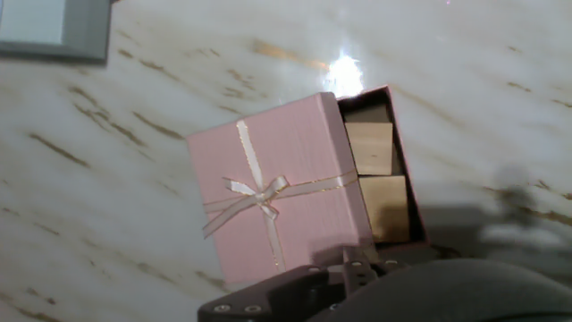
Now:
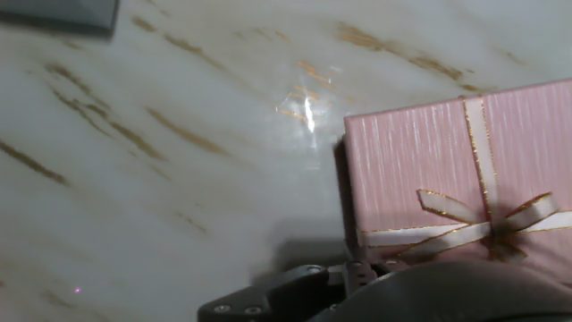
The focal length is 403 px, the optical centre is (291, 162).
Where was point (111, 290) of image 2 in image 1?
[122, 232]
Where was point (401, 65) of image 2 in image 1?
[300, 67]
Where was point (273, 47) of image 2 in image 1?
[211, 62]
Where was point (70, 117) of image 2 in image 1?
[86, 121]
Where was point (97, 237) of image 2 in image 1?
[111, 199]
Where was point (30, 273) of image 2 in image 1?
[73, 224]
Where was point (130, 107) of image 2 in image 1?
[122, 112]
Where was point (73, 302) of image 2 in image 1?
[100, 241]
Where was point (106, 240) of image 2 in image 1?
[116, 200]
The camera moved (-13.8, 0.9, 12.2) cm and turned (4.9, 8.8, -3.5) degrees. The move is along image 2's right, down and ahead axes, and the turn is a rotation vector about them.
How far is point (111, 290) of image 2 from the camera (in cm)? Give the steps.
Same point in image 1: (122, 232)
Lens distortion: small
With the camera's turn undone = (122, 232) rotated by (-4.9, -8.8, 3.5) degrees = (34, 262)
Parallax in x = 34 − 111 = -77 px
Pixels from centre = 34 − 291 = -257 px
Depth = (focal length × move right − pixels from centre × move ahead) ÷ parallax = (403 × (-13.8) − (-257) × 12.2) ÷ (-77) = (-5561.4 − (-3135.4)) ÷ (-77) = -2426 ÷ (-77) = 31.5 cm
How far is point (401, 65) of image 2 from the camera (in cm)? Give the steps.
Same point in image 1: (300, 67)
Lens distortion: small
With the camera's turn undone = (300, 67) rotated by (-4.9, -8.8, 3.5) degrees = (243, 101)
Parallax in x = 243 − 401 = -158 px
Pixels from centre = 243 − 291 = -48 px
Depth = (focal length × move right − pixels from centre × move ahead) ÷ parallax = (403 × (-13.8) − (-48) × 12.2) ÷ (-158) = (-5561.4 − (-585.6)) ÷ (-158) = -4975.8 ÷ (-158) = 31.5 cm
